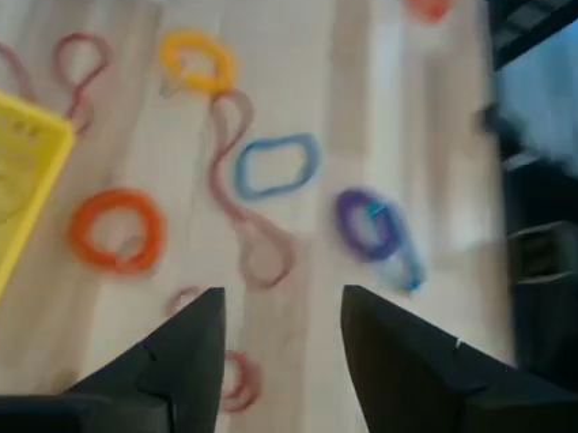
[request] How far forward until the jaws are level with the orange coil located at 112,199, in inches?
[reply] Estimated 6.0 in.
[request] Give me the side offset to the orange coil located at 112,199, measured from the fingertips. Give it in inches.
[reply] 3.6 in to the left to line up with the orange coil located at 112,199.
